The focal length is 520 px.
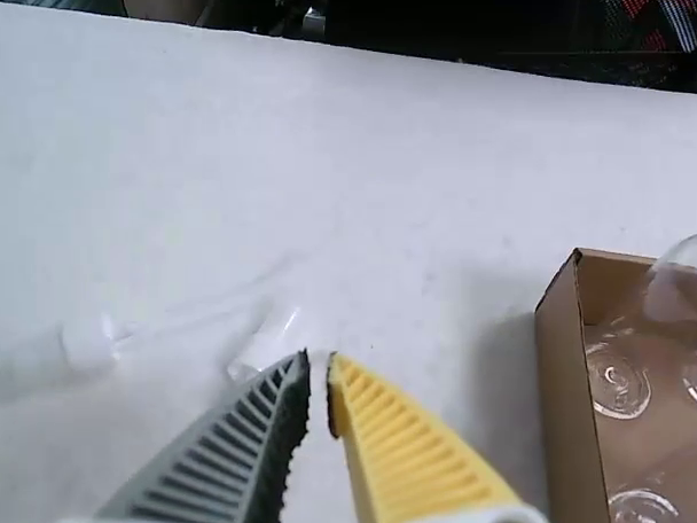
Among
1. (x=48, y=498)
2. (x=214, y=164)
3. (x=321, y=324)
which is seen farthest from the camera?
(x=214, y=164)

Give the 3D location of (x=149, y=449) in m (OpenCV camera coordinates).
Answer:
(-0.081, 0.076, 0.211)

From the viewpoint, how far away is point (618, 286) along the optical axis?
0.798 feet

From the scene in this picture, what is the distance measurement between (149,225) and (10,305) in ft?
0.258

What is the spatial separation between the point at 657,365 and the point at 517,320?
6.9cm

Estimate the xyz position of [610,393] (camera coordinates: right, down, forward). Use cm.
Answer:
(12.4, 6.3, 24.5)

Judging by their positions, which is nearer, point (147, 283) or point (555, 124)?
point (147, 283)

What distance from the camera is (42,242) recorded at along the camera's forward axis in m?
0.282

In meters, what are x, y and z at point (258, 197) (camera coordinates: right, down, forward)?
(-0.055, -0.039, 0.316)

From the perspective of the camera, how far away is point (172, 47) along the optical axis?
40.8cm

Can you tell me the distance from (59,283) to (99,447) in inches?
3.79

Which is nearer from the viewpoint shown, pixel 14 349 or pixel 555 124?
pixel 14 349

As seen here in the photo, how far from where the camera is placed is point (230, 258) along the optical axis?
11.08 inches

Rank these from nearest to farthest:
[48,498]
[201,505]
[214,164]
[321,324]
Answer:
[201,505]
[48,498]
[321,324]
[214,164]

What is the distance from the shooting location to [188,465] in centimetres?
8.8

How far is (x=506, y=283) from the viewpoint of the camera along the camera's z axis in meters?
0.287

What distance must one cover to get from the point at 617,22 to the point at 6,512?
2.365 feet

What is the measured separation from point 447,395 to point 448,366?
0.016 metres

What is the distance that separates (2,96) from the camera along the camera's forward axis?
35.5 centimetres

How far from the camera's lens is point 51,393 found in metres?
0.221

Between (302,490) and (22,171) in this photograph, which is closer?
(302,490)

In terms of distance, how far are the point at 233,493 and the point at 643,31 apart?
0.718 meters

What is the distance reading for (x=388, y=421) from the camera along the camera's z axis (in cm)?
10.5
